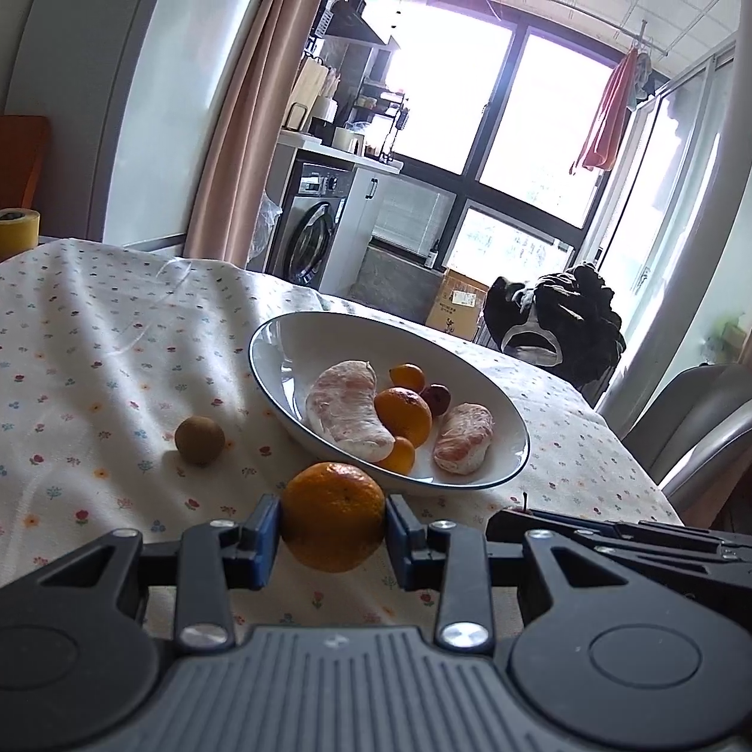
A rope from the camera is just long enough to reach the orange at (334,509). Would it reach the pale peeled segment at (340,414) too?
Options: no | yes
no

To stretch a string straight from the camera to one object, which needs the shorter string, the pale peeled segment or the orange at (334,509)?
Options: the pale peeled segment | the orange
the orange

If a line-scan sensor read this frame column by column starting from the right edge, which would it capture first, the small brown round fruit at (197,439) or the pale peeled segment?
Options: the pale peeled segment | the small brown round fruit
the pale peeled segment

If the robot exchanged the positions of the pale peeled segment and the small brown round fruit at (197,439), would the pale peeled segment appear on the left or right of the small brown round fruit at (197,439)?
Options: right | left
left

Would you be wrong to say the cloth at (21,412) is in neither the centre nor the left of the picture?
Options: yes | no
yes

